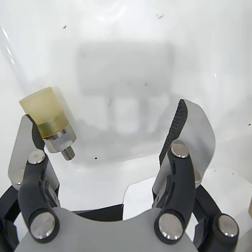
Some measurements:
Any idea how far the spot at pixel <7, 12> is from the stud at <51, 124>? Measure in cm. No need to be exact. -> 8 cm
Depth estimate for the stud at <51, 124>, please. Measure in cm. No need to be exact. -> 12 cm
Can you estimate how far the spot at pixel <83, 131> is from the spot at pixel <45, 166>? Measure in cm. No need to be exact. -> 6 cm
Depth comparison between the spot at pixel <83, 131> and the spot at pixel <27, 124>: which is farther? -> the spot at pixel <83, 131>
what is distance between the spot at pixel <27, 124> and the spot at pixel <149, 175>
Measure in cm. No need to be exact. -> 11 cm
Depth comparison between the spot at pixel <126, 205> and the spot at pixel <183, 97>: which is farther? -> the spot at pixel <126, 205>
